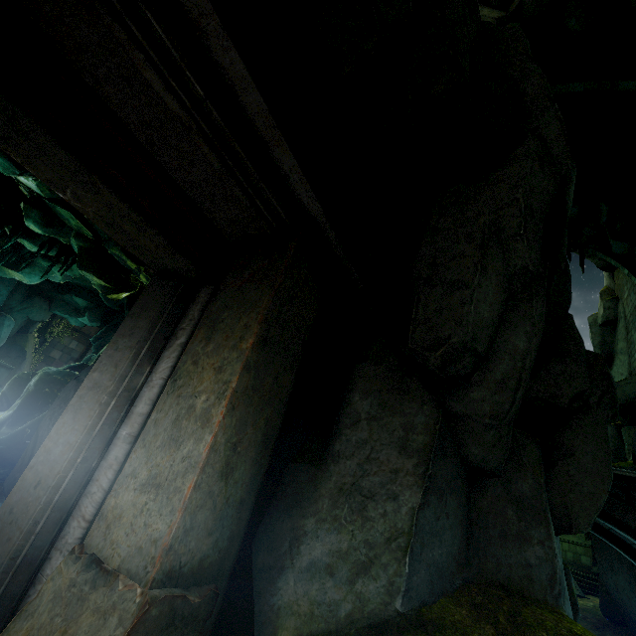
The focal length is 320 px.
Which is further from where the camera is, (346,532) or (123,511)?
(346,532)

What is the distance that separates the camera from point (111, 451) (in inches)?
95.0

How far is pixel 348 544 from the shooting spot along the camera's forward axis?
2.34 m

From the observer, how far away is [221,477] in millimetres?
1834

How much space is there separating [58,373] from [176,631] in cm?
1361

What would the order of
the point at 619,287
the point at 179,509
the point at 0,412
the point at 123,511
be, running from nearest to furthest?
the point at 179,509, the point at 123,511, the point at 0,412, the point at 619,287

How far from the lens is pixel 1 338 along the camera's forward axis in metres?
22.0

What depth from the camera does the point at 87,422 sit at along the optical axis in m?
2.52

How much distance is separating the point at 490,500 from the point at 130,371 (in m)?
3.44

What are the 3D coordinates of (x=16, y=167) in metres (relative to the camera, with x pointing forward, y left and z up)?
(9.54, 9.05, 4.52)

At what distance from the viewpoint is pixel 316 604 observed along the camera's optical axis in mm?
2137

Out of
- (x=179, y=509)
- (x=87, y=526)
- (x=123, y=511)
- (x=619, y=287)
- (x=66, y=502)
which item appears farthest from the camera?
(x=619, y=287)

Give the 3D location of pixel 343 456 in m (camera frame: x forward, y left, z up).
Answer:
(2.84, -0.23, -1.24)

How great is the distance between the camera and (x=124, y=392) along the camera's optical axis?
8.91 ft

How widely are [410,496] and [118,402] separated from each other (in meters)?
2.49

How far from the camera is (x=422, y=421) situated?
9.36ft

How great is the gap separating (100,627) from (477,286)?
3101mm

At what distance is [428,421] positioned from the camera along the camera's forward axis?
285cm

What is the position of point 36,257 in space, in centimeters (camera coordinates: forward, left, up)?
(1752, 1552, 331)

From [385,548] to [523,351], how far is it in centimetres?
196

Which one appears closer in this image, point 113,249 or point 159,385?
point 159,385

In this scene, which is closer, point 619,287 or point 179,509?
point 179,509

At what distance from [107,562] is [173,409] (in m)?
0.79
